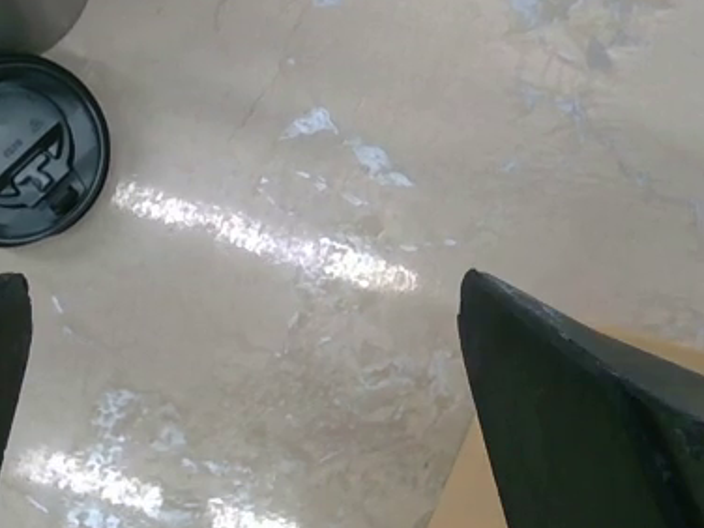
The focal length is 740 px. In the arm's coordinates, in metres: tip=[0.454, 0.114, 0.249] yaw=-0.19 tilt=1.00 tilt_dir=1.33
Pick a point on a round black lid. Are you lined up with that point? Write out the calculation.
Round black lid: at (14, 143)
Where the gripper would land if lowered straight down: (211, 291)
Offset right in the image ~ -0.097 m
Offset up in the image ~ 0.072 m
Image right, in the arm's axes = (cos(yaw), sin(yaw)) = (cos(-0.19), sin(-0.19)) = (0.982, -0.189)
Image up, in the arm's axes = (-sin(yaw), cos(yaw)) = (0.189, 0.982)
Move = offset right * image right + offset up * image up = -0.097 * (0.982, -0.189) + 0.072 * (0.189, 0.982) = (-0.082, 0.089) m
Target = tip + move = (0.454, 0.114) + (-0.082, 0.089) = (0.372, 0.203) m
Distance to move = sqrt((-0.082)**2 + 0.089**2) = 0.121 m
Lined up (within 0.02 m)? 0.121 >= 0.02, so no
